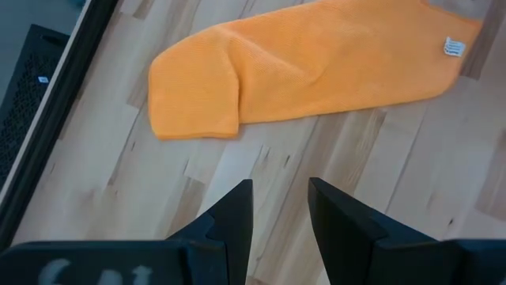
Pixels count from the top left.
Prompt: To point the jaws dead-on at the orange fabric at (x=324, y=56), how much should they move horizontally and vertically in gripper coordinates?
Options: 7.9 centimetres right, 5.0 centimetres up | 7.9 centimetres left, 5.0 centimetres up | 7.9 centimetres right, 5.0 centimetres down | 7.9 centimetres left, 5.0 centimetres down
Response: 7.9 centimetres right, 5.0 centimetres up

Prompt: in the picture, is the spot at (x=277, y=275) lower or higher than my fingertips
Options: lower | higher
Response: lower

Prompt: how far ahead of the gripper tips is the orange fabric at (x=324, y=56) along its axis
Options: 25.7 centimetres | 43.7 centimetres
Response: 25.7 centimetres

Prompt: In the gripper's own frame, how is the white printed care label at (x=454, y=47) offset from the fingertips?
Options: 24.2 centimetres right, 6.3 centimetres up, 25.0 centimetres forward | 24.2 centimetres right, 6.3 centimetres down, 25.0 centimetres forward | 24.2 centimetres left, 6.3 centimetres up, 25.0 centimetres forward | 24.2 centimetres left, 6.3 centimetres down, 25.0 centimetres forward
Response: 24.2 centimetres right, 6.3 centimetres up, 25.0 centimetres forward

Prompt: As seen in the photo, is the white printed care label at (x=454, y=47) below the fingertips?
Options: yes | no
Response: no

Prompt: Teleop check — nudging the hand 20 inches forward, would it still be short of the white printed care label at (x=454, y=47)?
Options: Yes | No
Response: No

